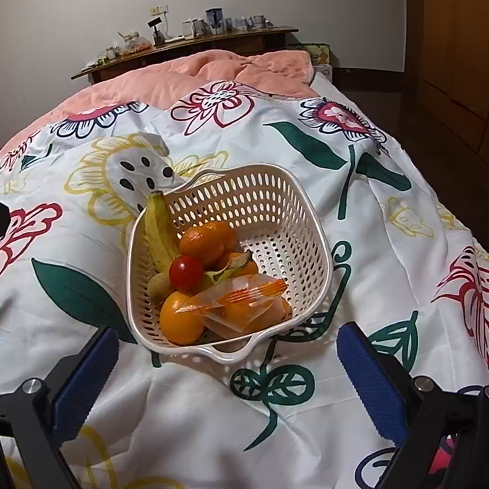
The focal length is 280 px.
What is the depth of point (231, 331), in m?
0.203
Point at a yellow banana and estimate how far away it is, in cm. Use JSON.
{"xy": [162, 241], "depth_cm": 25.7}
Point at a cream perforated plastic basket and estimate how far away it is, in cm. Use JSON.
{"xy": [264, 202], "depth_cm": 28.5}
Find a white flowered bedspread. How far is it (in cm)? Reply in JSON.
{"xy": [266, 447], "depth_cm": 15.0}
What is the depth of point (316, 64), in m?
2.241
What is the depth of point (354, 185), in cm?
31.8
